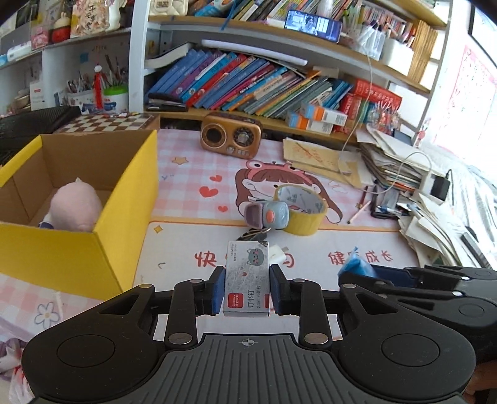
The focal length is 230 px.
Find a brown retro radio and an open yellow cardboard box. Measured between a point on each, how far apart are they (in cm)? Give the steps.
Brown retro radio: pixel (231, 136), depth ~ 48.4 cm
Open yellow cardboard box: pixel (102, 236), depth ~ 16.0 cm
Offset across the image ~ 20.2 cm
Depth offset = 48.4 - 16.0 = 32.4 cm
Total distance = sqrt(offset across the image**2 + depth offset**2) = sqrt(20.2**2 + 32.4**2) = 38.2 cm
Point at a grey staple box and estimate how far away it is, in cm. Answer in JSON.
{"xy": [247, 278], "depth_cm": 14.0}
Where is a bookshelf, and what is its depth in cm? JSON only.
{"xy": [248, 83], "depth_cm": 60.8}
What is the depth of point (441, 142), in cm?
94.7
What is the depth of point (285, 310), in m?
0.098
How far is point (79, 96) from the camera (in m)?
0.584
